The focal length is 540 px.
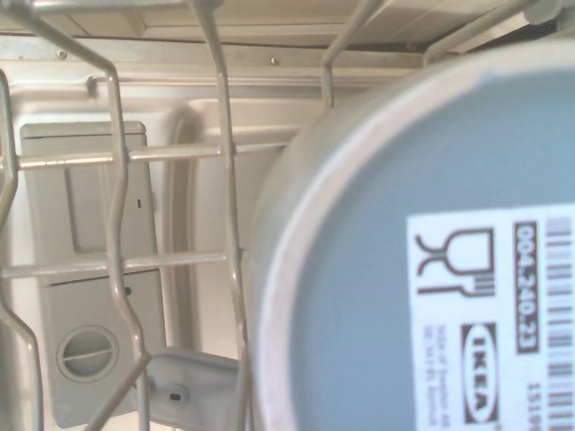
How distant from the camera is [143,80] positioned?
38.3 cm

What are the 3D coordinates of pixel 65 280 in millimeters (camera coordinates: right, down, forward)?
(-152, 41, 358)

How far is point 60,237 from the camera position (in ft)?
1.17

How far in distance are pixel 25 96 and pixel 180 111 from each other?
4.00 inches

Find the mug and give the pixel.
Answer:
[422,268]

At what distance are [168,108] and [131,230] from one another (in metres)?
0.09

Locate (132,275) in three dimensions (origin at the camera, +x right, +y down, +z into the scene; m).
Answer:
(-0.114, 0.039, 0.377)

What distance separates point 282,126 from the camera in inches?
17.17

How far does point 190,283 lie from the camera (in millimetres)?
417

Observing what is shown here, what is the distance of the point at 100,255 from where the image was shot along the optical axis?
1.207ft

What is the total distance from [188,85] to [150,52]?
3.7cm

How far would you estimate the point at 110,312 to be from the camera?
37.1cm

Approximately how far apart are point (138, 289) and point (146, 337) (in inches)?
1.41

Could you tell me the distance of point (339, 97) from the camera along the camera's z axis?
46.1cm

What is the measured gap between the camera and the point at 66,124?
357 mm
